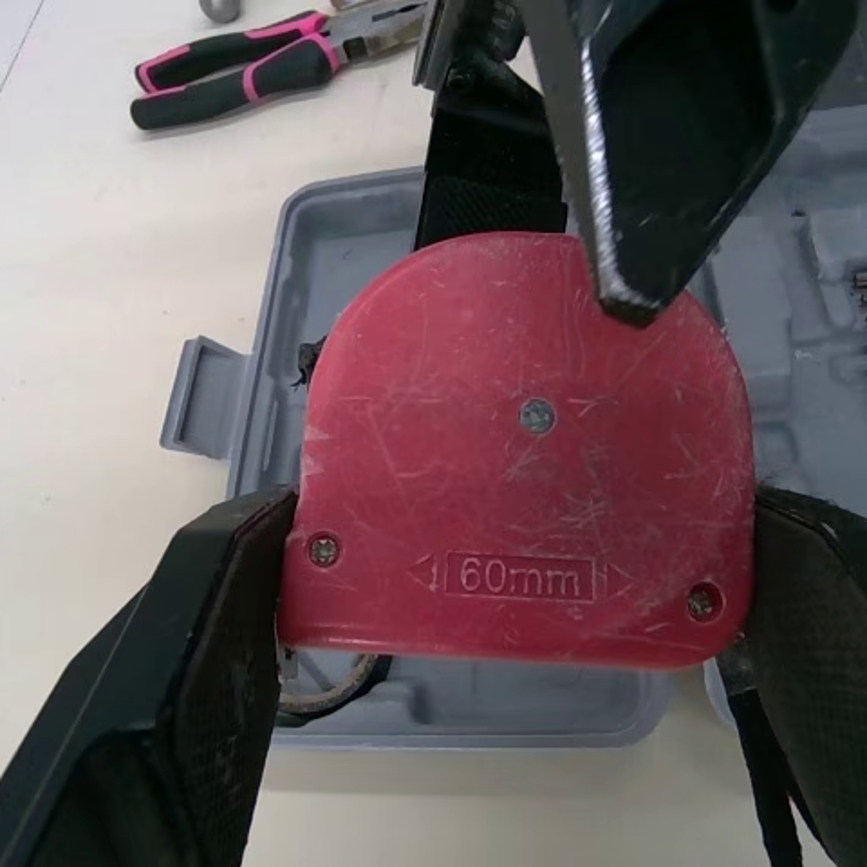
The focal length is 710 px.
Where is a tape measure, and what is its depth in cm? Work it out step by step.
Position in the image: (526, 481)
Endpoints: (305, 434), (752, 459)
Size in the image = √((752 − 305)² + (459 − 434)²) = 448 px
Actual size ≈ 5.5 cm
Distance = focal length × actual size ÷ size in the image = 710 × 5.5 ÷ 448 = 8.7 cm
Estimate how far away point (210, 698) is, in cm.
6.5
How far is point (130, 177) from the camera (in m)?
0.335
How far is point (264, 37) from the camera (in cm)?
33.3
